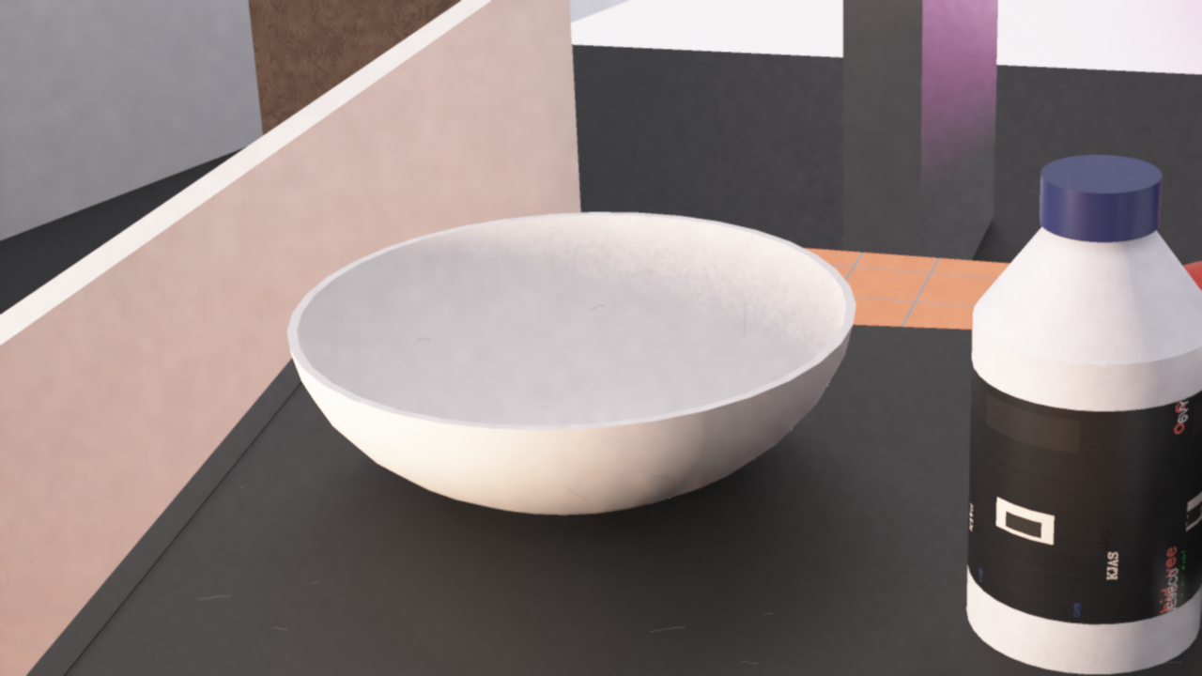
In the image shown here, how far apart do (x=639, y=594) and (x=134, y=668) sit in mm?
142

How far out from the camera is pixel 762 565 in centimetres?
65.7

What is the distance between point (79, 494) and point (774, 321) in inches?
18.24

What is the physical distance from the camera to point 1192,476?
1.907 ft

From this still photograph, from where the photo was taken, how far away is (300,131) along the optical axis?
1285 millimetres

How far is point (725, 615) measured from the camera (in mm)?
631

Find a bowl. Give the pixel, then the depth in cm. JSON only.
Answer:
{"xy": [573, 356], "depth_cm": 77.7}

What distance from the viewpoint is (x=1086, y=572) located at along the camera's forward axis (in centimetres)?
58.3

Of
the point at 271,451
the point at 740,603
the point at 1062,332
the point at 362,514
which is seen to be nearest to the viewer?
the point at 1062,332

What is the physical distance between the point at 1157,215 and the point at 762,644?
6.16 inches

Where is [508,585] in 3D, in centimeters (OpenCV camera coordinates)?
(-2.7, 7.1, 65.3)

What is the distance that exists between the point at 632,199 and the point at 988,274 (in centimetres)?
276.7

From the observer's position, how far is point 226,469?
28.75 inches

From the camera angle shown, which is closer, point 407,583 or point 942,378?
point 407,583

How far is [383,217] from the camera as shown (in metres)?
1.401

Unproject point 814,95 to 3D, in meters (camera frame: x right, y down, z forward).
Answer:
(0.467, -0.531, 4.950)

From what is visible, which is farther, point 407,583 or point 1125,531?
point 407,583

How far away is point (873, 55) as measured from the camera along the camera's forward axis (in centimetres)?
341.0
